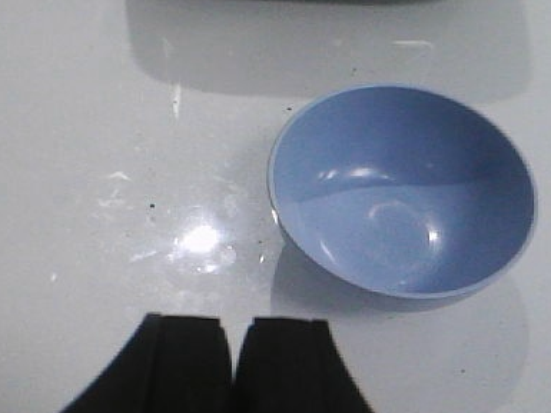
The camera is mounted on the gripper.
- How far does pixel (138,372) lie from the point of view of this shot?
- 9.5 centimetres.
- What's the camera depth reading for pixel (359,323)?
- 37.5 centimetres.
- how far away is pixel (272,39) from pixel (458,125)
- 16.1 centimetres.
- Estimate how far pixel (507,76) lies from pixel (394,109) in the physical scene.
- 12.5 centimetres.
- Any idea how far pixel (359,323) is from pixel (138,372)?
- 29.0 centimetres.
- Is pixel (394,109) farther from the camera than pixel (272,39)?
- No.
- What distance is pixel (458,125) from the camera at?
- 39.7 centimetres.
